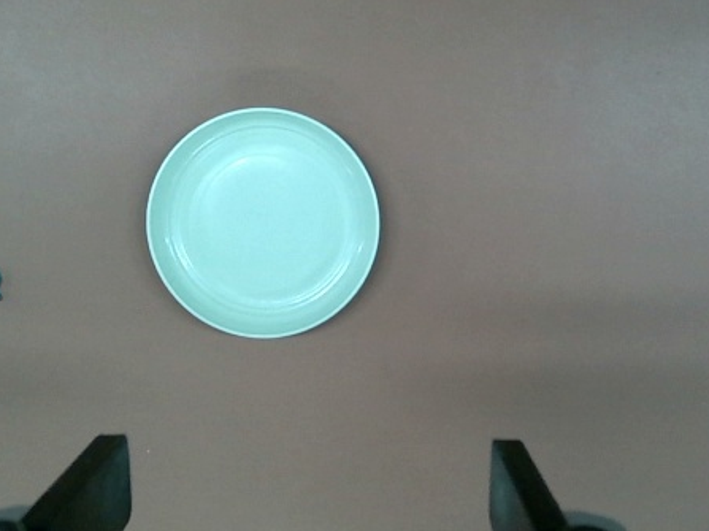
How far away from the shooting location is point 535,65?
53.5 centimetres

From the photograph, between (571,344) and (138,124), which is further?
(571,344)

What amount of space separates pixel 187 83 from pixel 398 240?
232 mm

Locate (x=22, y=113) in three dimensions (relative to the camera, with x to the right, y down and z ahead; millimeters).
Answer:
(-291, -134, 528)

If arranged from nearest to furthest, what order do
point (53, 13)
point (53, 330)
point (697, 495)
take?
point (53, 13)
point (53, 330)
point (697, 495)

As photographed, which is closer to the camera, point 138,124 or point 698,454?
point 138,124

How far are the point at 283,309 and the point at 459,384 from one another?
0.585 ft

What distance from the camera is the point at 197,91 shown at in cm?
53.0

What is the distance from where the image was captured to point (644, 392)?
586 millimetres

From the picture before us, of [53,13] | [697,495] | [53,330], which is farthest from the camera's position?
[697,495]

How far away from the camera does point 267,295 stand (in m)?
0.555

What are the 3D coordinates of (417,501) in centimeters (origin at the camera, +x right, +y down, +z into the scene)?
(6.0, 22.4, 59.7)

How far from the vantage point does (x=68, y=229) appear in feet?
1.792

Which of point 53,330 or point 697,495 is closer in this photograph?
point 53,330

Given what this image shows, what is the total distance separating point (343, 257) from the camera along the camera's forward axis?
0.547 meters

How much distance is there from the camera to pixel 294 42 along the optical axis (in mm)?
525

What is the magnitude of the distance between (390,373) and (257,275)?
153mm

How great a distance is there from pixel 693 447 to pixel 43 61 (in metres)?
0.697

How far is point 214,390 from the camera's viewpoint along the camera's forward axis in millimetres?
575

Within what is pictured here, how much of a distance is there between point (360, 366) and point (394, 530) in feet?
0.542

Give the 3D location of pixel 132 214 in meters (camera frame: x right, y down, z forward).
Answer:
(-0.198, -0.046, 0.546)

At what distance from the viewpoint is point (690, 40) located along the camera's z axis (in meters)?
0.535

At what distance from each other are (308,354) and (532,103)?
304mm
